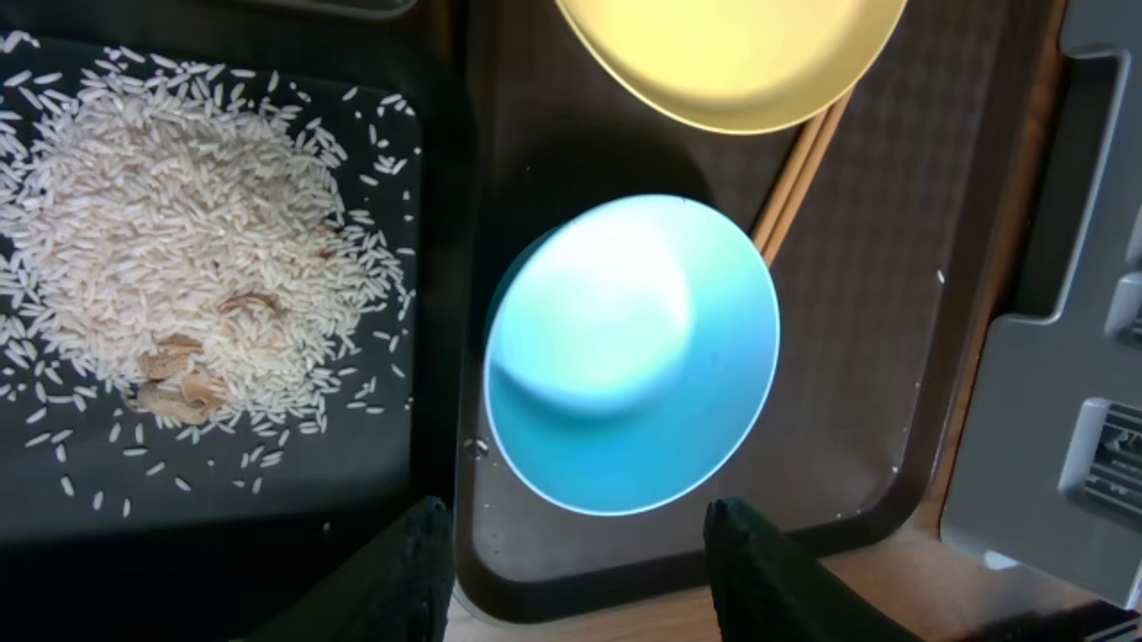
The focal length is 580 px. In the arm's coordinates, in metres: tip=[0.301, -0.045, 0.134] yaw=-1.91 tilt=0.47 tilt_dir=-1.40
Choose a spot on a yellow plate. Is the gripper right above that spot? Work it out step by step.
Yellow plate: at (739, 65)
Where the gripper would land: (425, 334)
Gap right in the image ≈ 0.135 m
Gap up in the image ≈ 0.105 m
Image right, in the arm's axes = (cos(yaw), sin(yaw)) = (cos(-1.91), sin(-1.91)) = (-0.333, -0.943)
Image up, in the arm's axes = (-sin(yaw), cos(yaw)) = (0.943, -0.333)
Move = gap right × image right + gap up × image up = 0.135 × (-0.333, -0.943) + 0.105 × (0.943, -0.333) = (0.054, -0.162) m
New position = tip + move = (0.301, -0.045) + (0.054, -0.162) = (0.355, -0.207) m
Length of the move = √(0.054² + (-0.162)²) = 0.171 m
Lined up (within 0.02 m)? 0.171 ≥ 0.02, so no
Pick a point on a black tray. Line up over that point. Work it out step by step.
Black tray: at (184, 578)
Where the gripper would land: (425, 334)
Gap right in the image ≈ -0.086 m
Gap up in the image ≈ -0.080 m
Image right, in the arm's axes = (cos(yaw), sin(yaw)) = (cos(-1.91), sin(-1.91)) = (-0.333, -0.943)
Image up, in the arm's axes = (-sin(yaw), cos(yaw)) = (0.943, -0.333)
Move = gap right × image right + gap up × image up = -0.086 × (-0.333, -0.943) + (-0.080) × (0.943, -0.333) = (-0.047, 0.108) m
New position = tip + move = (0.301, -0.045) + (-0.047, 0.108) = (0.254, 0.063) m
Length of the move = √((-0.047)² + 0.108²) = 0.118 m
Already lined up (within 0.02 m)? 0.118 ≥ 0.02, so no
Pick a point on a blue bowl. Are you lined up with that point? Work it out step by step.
Blue bowl: at (636, 330)
Where the gripper would land: (425, 334)
Gap right in the image ≈ 0.091 m
Gap up in the image ≈ -0.007 m
Image right, in the arm's axes = (cos(yaw), sin(yaw)) = (cos(-1.91), sin(-1.91)) = (-0.333, -0.943)
Image up, in the arm's axes = (-sin(yaw), cos(yaw)) = (0.943, -0.333)
Move = gap right × image right + gap up × image up = 0.091 × (-0.333, -0.943) + (-0.007) × (0.943, -0.333) = (-0.037, -0.083) m
New position = tip + move = (0.301, -0.045) + (-0.037, -0.083) = (0.264, -0.128) m
Length of the move = √((-0.037)² + (-0.083)²) = 0.091 m
Lined up (within 0.02 m)? 0.091 ≥ 0.02, so no
